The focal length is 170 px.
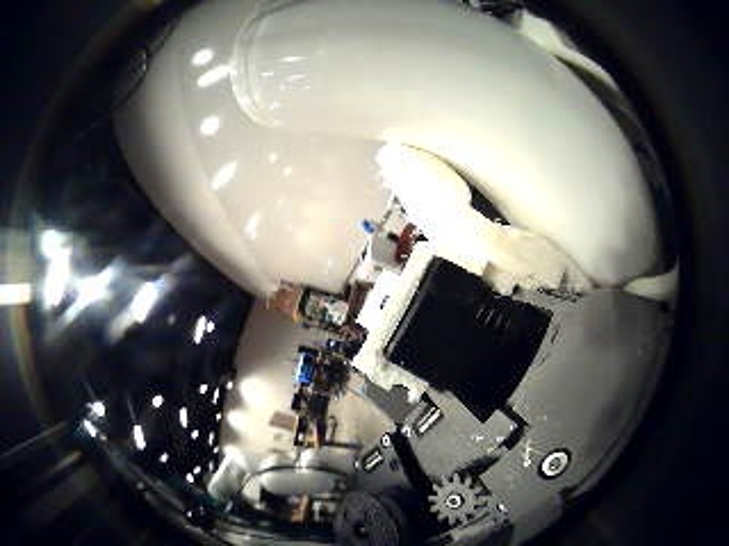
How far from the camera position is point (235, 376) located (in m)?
4.554

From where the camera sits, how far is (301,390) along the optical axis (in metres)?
4.853

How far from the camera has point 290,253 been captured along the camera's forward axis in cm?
176.9

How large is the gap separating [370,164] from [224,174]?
3.325ft

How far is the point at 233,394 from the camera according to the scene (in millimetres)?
4164

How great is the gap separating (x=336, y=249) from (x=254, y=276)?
247.4cm

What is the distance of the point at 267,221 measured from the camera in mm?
1327

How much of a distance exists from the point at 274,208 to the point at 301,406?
20.413ft

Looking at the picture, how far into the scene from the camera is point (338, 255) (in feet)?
5.220

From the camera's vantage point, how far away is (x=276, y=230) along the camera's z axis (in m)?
1.424

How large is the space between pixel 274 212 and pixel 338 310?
1071 millimetres

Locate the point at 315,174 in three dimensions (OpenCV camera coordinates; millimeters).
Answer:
(-247, -510, 830)

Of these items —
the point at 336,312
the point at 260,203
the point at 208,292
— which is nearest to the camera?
the point at 260,203

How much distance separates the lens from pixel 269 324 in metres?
5.814

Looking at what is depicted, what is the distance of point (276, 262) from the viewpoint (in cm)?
209.7

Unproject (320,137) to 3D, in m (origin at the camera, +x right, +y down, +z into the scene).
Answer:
(-0.185, -0.584, 0.631)

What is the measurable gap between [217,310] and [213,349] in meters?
1.216

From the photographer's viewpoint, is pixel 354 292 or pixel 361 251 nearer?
pixel 361 251

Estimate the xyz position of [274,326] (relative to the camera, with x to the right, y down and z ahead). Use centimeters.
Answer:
(-324.9, 213.7, 580.0)

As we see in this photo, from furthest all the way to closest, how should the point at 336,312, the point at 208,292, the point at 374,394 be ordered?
the point at 208,292 > the point at 336,312 > the point at 374,394

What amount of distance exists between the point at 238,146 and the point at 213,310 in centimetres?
505.7

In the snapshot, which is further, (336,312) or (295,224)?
(336,312)
